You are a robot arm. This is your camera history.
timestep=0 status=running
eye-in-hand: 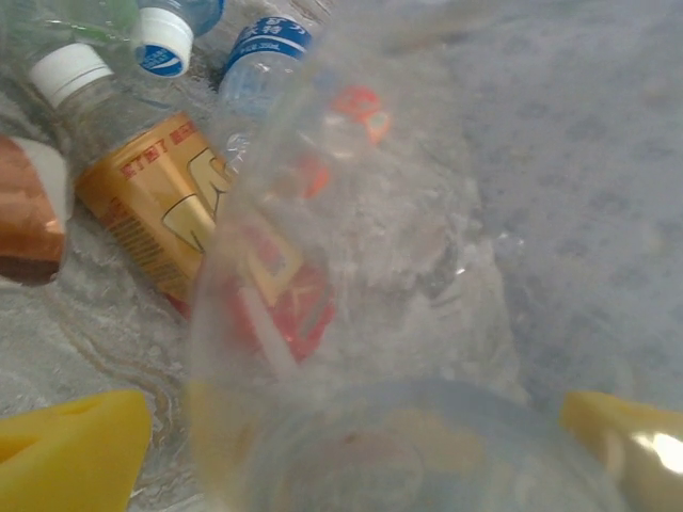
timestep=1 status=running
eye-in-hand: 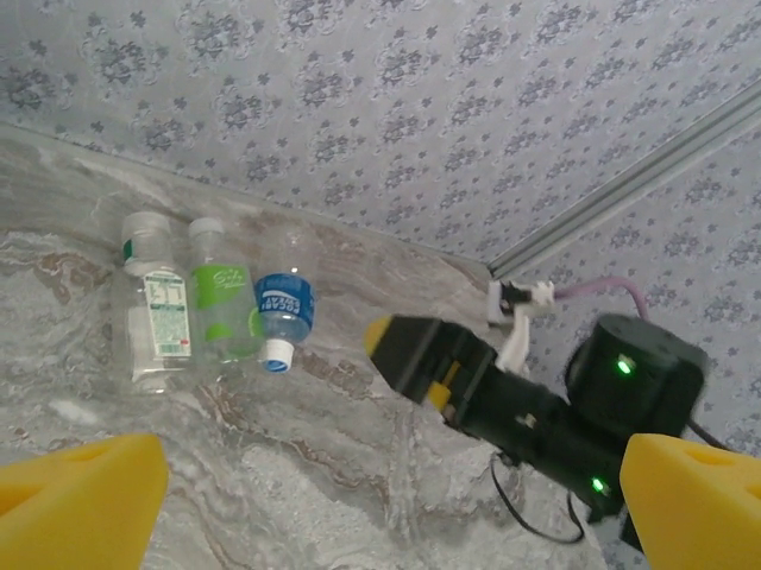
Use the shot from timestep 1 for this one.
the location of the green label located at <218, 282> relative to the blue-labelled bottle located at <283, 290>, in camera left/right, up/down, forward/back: 49 millimeters left, 8 millimeters up and 41 millimeters back
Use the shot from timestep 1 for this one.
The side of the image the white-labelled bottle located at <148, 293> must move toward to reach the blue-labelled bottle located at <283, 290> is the right.
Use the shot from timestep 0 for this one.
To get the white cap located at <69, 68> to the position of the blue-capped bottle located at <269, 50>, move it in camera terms 70 millimeters right, 49 millimeters up and 85 millimeters forward.
